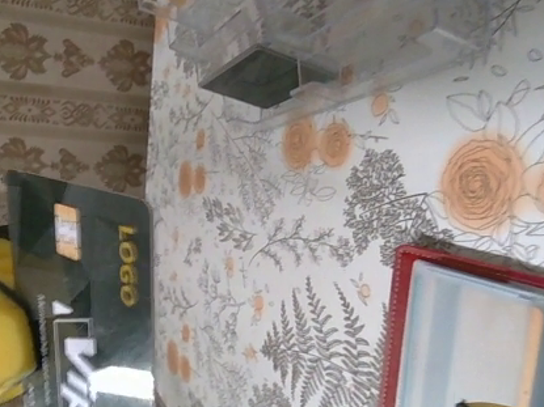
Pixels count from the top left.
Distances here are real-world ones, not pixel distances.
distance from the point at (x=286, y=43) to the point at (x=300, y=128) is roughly 2.5 inches
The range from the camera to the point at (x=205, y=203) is 19.5 inches.
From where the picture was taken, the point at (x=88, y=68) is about 26.5 inches away.
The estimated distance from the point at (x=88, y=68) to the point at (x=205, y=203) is 12.2 inches.
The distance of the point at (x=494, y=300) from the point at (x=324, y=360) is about 5.5 inches.
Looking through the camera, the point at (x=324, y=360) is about 12.7 inches away.
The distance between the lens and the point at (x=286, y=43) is 12.2 inches.
